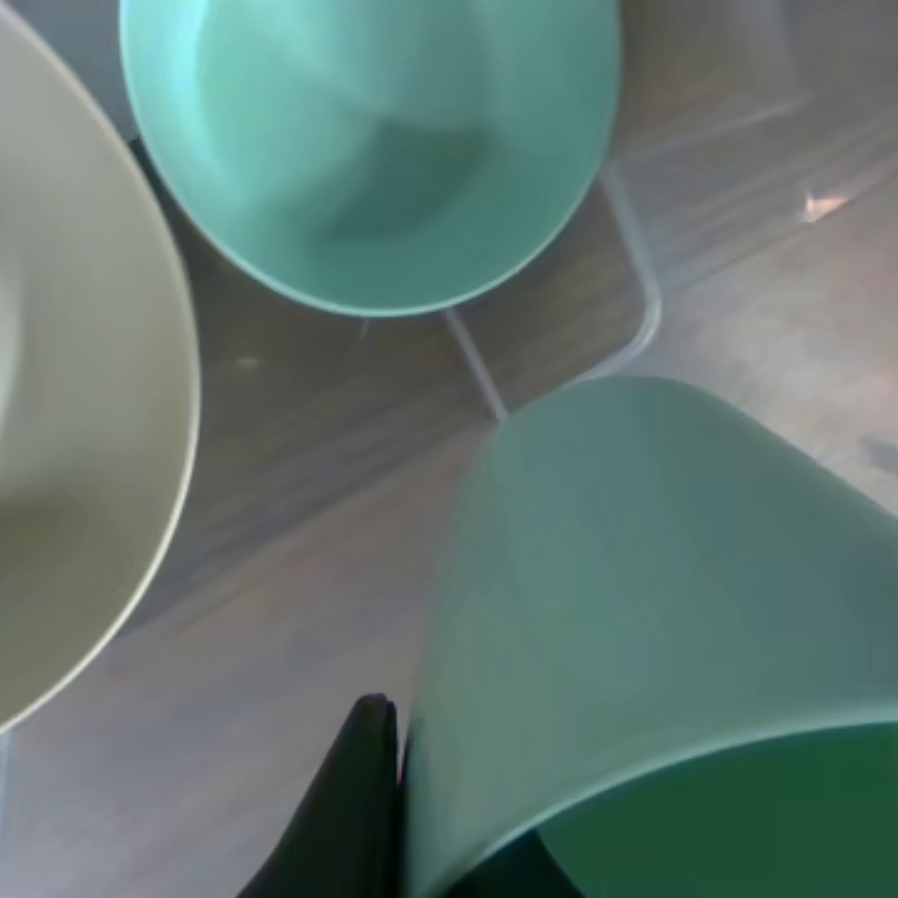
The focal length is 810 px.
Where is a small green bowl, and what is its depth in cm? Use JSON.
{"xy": [370, 150], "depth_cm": 23.3}
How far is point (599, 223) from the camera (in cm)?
28.6
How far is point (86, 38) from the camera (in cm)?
22.5
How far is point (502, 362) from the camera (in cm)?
29.0
